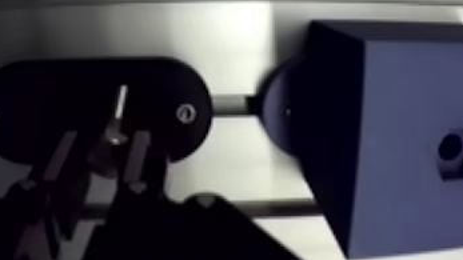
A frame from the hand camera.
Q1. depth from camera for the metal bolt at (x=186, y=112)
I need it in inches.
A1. About 8.3 in.

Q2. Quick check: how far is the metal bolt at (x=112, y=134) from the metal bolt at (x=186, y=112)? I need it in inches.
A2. About 1.6 in.

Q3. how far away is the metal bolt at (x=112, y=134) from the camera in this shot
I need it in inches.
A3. About 7.1 in.

